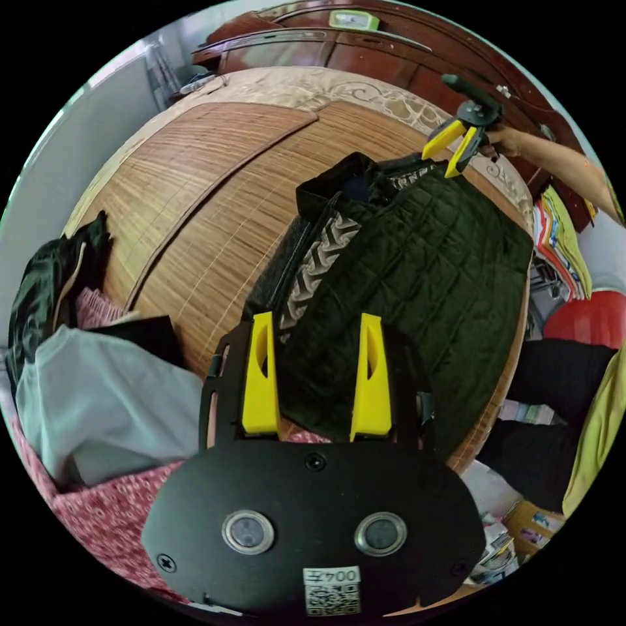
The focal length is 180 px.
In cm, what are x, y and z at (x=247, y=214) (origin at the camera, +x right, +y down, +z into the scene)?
(-10.5, -16.1, 24.8)

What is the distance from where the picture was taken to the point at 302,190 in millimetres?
221

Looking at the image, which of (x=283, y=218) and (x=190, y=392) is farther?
(x=283, y=218)

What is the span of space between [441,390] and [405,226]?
234 mm

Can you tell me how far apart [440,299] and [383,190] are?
18.7cm

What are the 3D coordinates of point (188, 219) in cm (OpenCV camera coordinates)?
(-21.4, -16.8, 24.1)

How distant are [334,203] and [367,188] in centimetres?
8.3

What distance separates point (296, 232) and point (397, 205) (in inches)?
6.26

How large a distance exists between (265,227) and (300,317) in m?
0.151

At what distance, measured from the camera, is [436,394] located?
0.663 feet

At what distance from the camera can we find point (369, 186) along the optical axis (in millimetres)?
244

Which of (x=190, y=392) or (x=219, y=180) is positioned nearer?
(x=190, y=392)

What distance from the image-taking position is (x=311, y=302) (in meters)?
0.210

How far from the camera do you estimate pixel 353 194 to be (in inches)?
9.69

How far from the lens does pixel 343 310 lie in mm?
210

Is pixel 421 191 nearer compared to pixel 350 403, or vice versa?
pixel 350 403

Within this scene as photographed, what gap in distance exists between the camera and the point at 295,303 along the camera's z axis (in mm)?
210

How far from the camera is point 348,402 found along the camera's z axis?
0.189 m

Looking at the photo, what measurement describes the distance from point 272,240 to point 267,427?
24.4 centimetres

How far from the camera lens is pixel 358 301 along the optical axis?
0.212 m

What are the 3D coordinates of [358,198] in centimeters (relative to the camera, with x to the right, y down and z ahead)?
(6.8, -18.6, 24.5)
